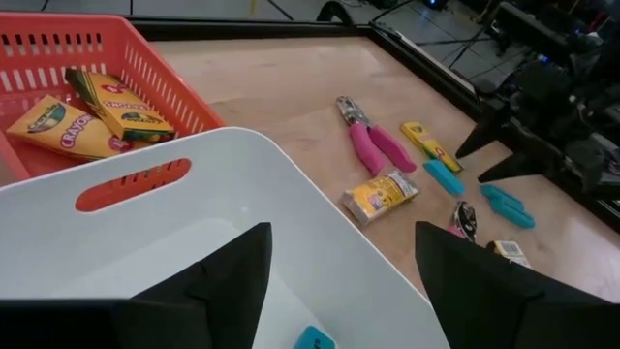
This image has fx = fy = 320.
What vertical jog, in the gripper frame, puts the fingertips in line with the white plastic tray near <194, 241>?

down: 2.3 in

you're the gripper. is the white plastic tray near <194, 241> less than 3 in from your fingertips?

no

